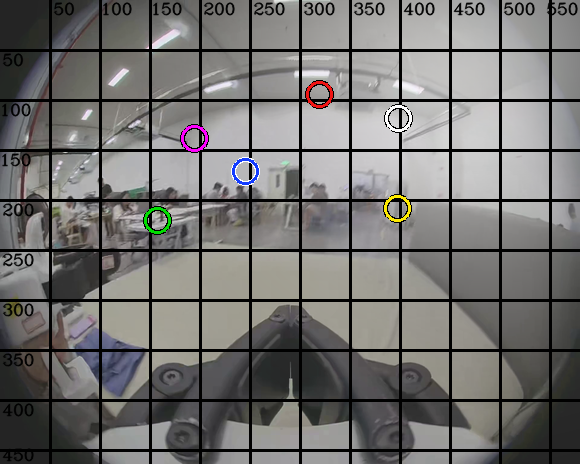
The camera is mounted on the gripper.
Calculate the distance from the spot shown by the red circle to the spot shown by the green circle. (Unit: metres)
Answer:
7.45 meters
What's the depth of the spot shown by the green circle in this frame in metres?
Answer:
1.31 meters
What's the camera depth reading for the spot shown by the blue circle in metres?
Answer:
7.11 meters
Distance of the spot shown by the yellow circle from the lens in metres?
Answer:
5.72 meters
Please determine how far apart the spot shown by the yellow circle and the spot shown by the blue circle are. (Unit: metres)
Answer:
6.47 meters
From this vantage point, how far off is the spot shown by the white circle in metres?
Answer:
5.58 meters
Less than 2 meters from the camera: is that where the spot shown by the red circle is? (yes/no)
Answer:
no
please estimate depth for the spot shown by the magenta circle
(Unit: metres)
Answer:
6.96 meters
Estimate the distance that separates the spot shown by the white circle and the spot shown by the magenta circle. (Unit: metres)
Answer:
9.80 meters
